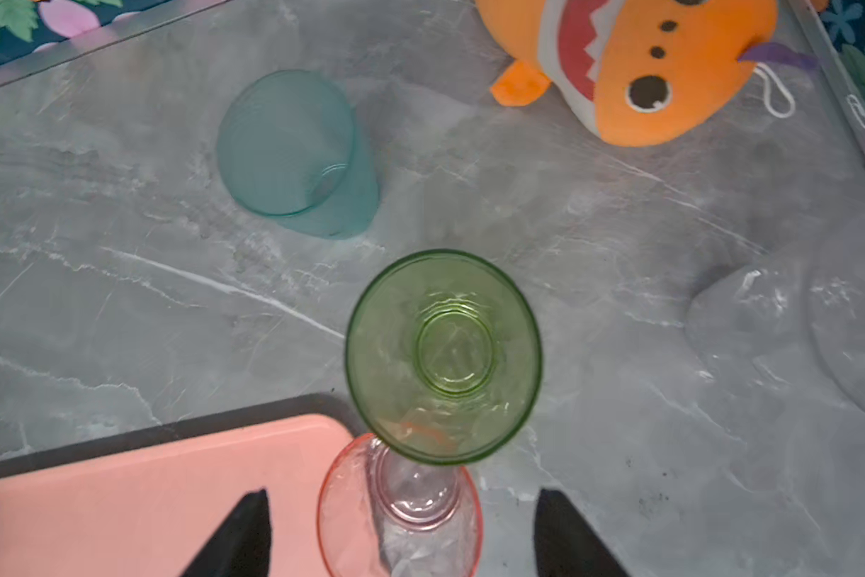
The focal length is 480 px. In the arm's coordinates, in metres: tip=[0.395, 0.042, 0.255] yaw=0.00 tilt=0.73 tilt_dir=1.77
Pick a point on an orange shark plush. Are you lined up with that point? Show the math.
Orange shark plush: at (633, 19)
Spot straight below the gripper: (436, 445)
Gap right in the picture ≈ 0.110 m
Gap up in the picture ≈ 0.206 m
Picture right, in the arm's axes = (cos(yaw), sin(yaw)) = (cos(0.00), sin(0.00)) = (1.000, 0.000)
Picture up, in the arm's axes = (-sin(yaw), cos(yaw)) = (0.000, 1.000)
Move = gap right × picture right + gap up × picture up = 0.110 × (1.000, 0.000) + 0.206 × (0.000, 1.000) = (0.110, 0.206) m
Goal = tip + move = (0.395, 0.042) + (0.110, 0.206) = (0.505, 0.248) m
Length of the move = √(0.110² + 0.206²) = 0.234 m
Lined up (within 0.02 m)? 0.234 ≥ 0.02, so no
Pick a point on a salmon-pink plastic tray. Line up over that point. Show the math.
Salmon-pink plastic tray: at (81, 539)
Spot straight below the gripper: (436, 445)
Gap right in the picture ≈ -0.273 m
Gap up in the picture ≈ -0.083 m
Picture right, in the arm's axes = (cos(yaw), sin(yaw)) = (cos(0.00), sin(0.00)) = (1.000, 0.000)
Picture up, in the arm's axes = (-sin(yaw), cos(yaw)) = (0.000, 1.000)
Move = gap right × picture right + gap up × picture up = -0.273 × (1.000, 0.000) + (-0.083) × (0.000, 1.000) = (-0.273, -0.083) m
Goal = tip + move = (0.395, 0.042) + (-0.273, -0.083) = (0.122, -0.041) m
Length of the move = √((-0.273)² + (-0.083)²) = 0.285 m
Already lined up (within 0.02 m)? 0.285 ≥ 0.02, so no
